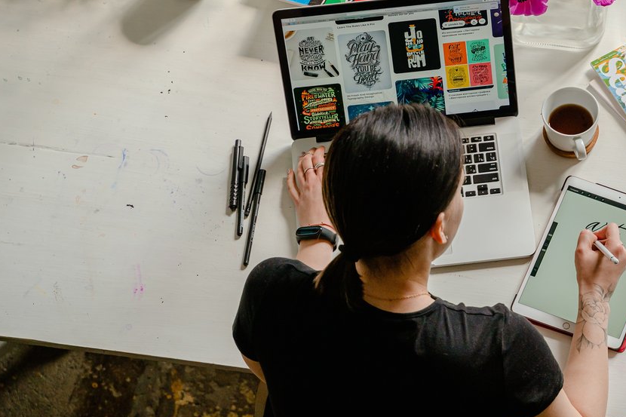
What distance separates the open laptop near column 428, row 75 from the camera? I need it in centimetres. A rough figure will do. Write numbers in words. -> one hundred seventy-eight centimetres
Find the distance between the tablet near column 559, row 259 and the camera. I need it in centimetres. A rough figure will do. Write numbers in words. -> one hundred seventy-three centimetres
